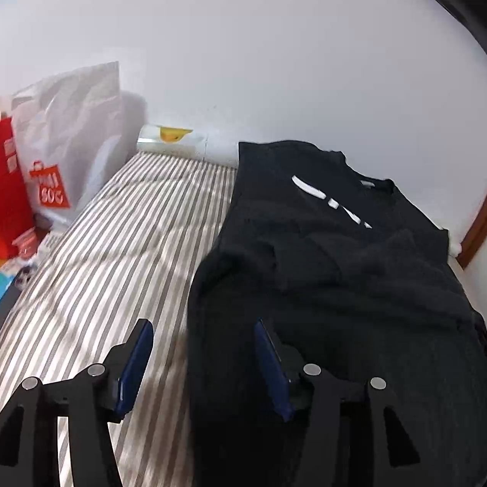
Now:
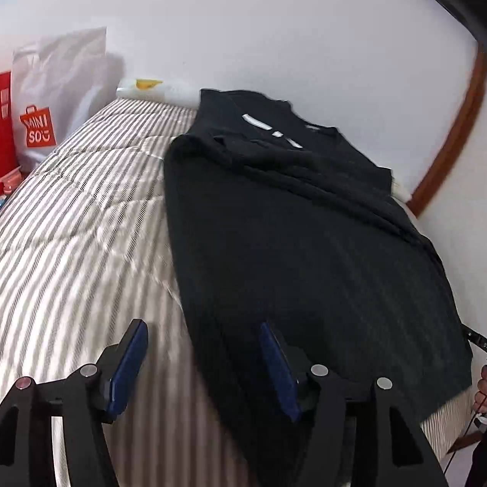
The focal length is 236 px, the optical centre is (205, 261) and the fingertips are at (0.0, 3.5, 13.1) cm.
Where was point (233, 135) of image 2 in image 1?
[283, 229]
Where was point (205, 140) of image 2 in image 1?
[247, 254]
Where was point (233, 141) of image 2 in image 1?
[285, 250]
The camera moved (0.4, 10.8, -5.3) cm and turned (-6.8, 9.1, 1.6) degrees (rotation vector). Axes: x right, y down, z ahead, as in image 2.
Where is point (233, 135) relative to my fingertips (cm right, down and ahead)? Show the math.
In image 1: (283, 229)
Lens distortion: too large to triangulate
Estimated depth: about 29.1 cm
Right of the camera: about 4.0 cm
Down from the camera: about -17.5 cm
Offset = (right, down, depth) - fingertips = (4.0, -17.5, 29.1) - (0.0, 3.5, 13.1) = (4.0, -21.0, 16.0) cm
Between the fingers? no
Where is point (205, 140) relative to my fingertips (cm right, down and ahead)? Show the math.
In image 1: (247, 254)
Lens distortion: too large to triangulate
Estimated depth: about 23.8 cm
Right of the camera: about 0.0 cm
Down from the camera: about -13.5 cm
Offset = (right, down, depth) - fingertips = (0.0, -13.5, 23.8) - (0.0, 3.5, 13.1) = (0.0, -17.0, 10.7) cm
Between the fingers? no
